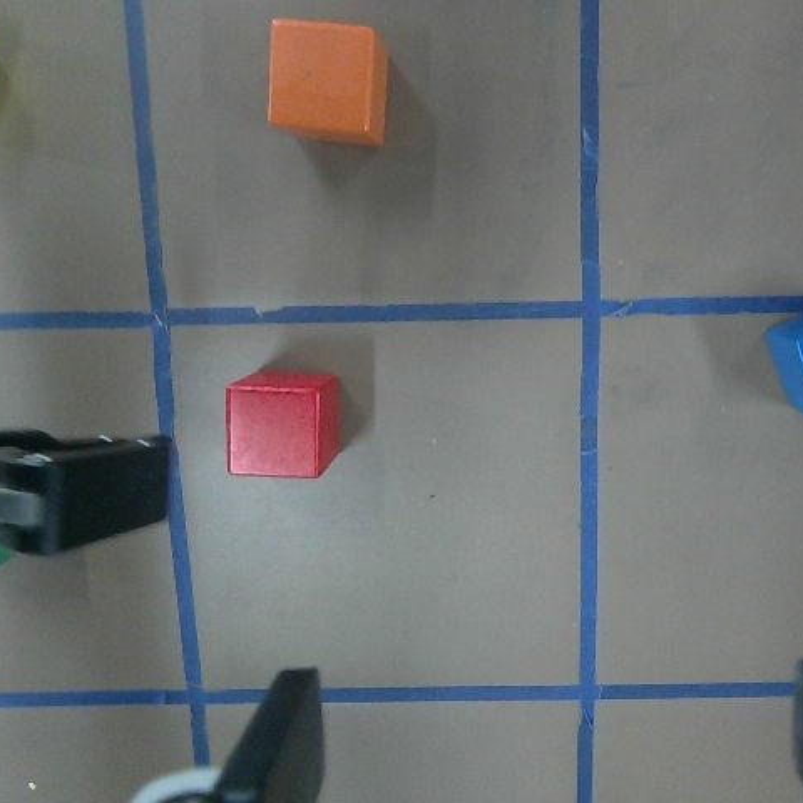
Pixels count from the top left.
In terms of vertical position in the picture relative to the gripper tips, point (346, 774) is further down.
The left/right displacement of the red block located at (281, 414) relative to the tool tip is 12 centimetres left.
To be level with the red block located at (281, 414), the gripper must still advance 24 centimetres.
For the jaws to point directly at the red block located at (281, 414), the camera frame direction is up.
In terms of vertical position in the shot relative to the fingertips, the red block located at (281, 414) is further up.
